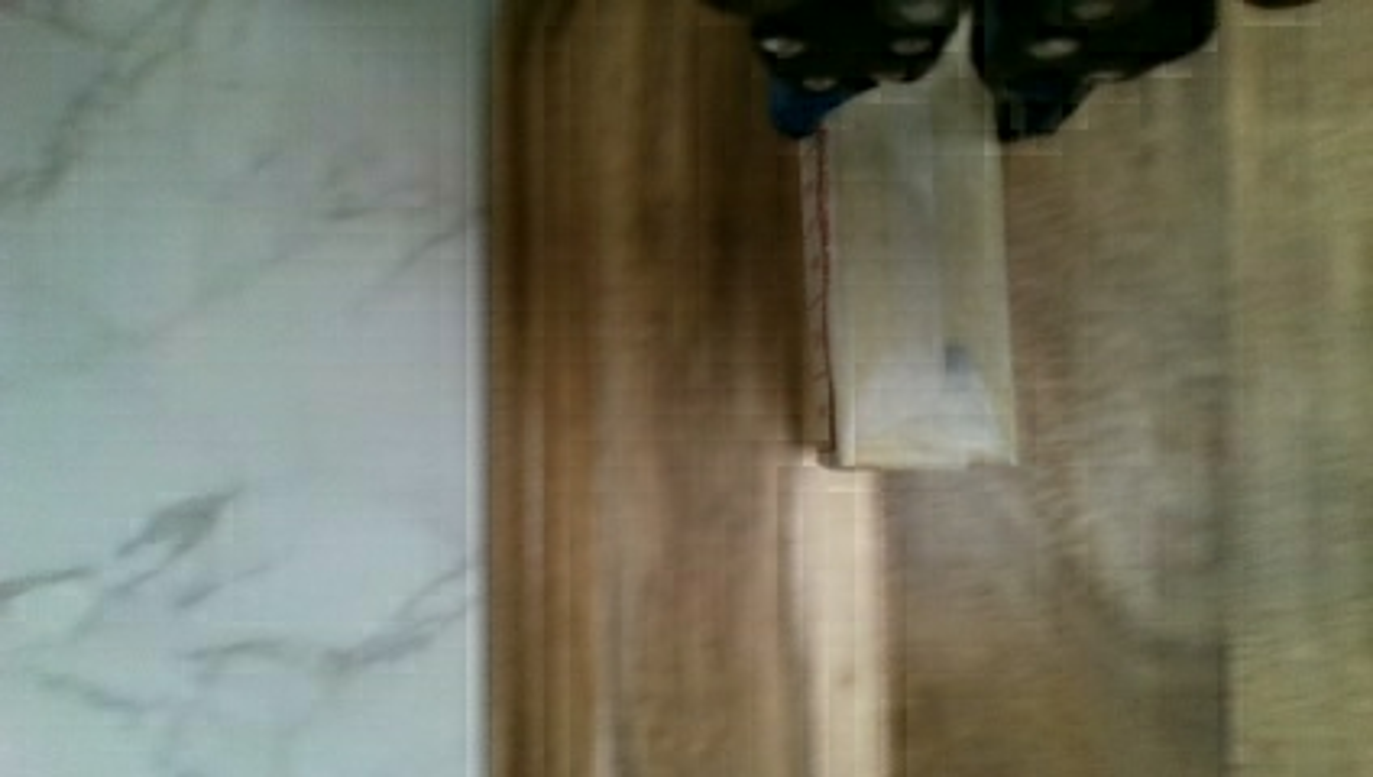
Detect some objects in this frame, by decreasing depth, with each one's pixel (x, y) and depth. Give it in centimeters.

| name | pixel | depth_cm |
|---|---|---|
| wooden board | [678, 587] | 22.7 |
| wooden board | [1060, 610] | 21.6 |
| wooden board | [1300, 105] | 21.2 |

